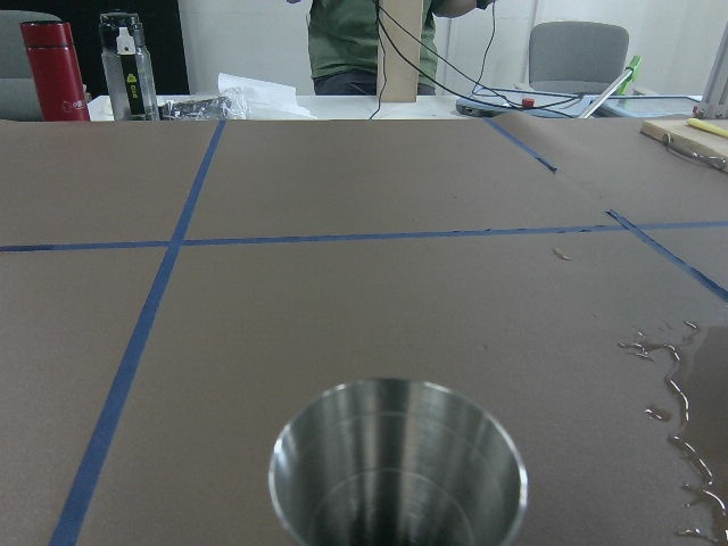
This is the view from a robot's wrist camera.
Measured from the camera, the farther of the point at (x=220, y=428) and the point at (x=609, y=60) is the point at (x=609, y=60).
Weighing the point at (x=170, y=261) against the point at (x=560, y=108) for camera distance, the nearer is the point at (x=170, y=261).
As the crow flies, the point at (x=114, y=471) to the point at (x=370, y=317) is 173 mm.
With the point at (x=114, y=471) set to zero depth, the point at (x=526, y=172) sits at 372 mm.
From the lens, the point at (x=370, y=317) is about 351 mm away.
In the real scene, the point at (x=526, y=172) and the point at (x=220, y=428) are separated by 476 mm, point to point.
In the real scene, the point at (x=560, y=108) and the point at (x=170, y=261) are separated by 1079 mm, point to point.
